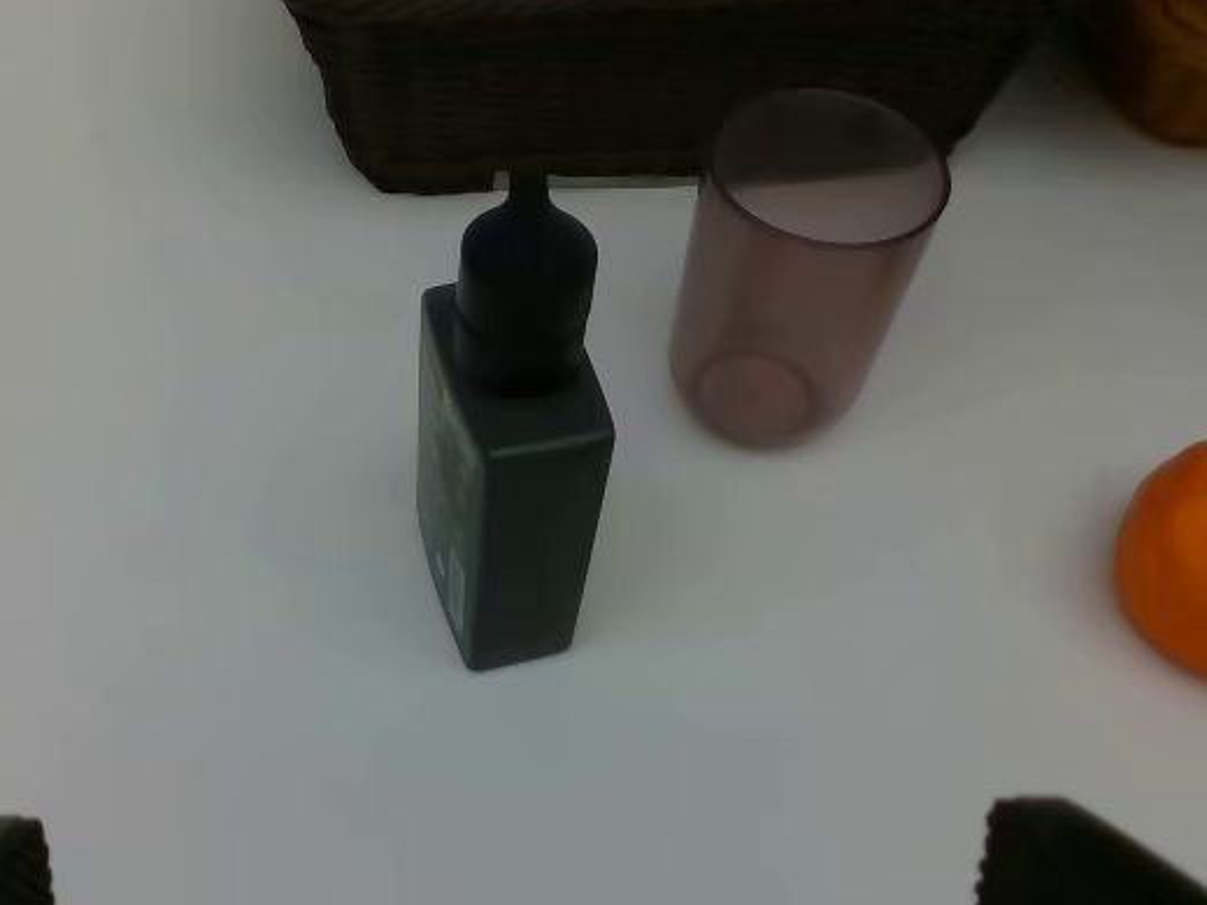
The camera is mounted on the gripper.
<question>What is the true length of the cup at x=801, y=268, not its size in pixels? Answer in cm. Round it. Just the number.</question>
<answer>11</answer>
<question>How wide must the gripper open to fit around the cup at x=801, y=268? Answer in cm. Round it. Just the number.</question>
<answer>7</answer>
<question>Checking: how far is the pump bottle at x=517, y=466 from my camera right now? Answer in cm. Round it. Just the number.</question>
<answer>34</answer>
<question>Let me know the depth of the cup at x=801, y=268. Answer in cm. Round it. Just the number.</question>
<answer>39</answer>
